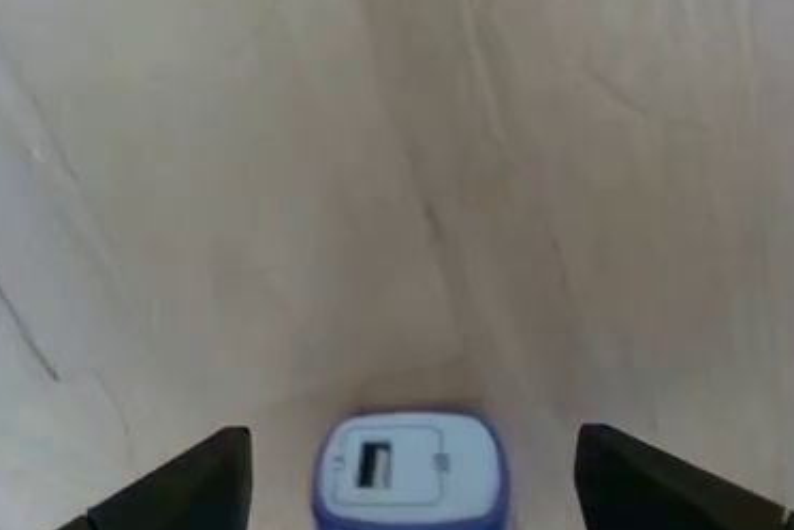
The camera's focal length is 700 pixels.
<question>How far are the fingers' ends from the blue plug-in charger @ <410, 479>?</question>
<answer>8 millimeters</answer>
